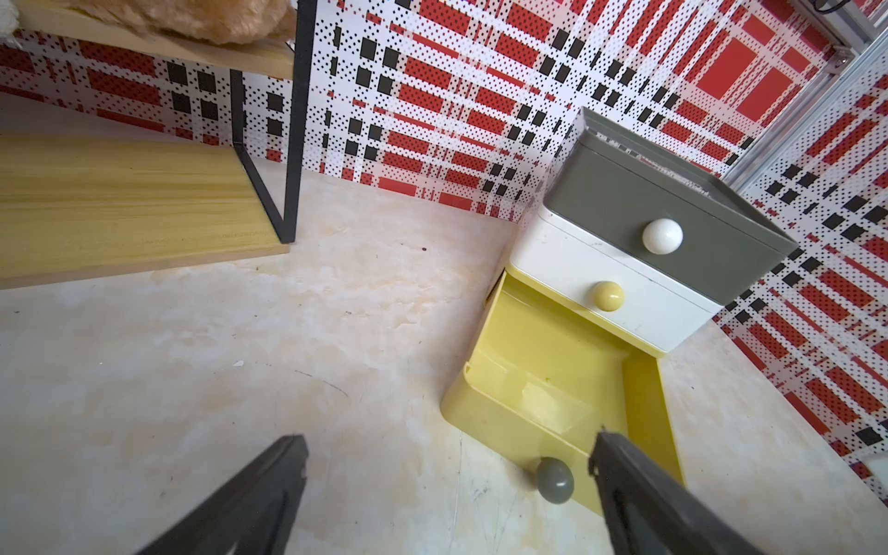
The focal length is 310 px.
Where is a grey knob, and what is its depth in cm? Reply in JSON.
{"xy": [553, 472], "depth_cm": 23.6}
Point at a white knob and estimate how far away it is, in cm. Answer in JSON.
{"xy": [661, 237], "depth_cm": 26.1}
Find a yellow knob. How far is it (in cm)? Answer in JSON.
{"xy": [608, 297], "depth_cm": 30.1}
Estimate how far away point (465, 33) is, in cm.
42.7
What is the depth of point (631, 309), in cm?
32.1
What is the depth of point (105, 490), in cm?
17.2
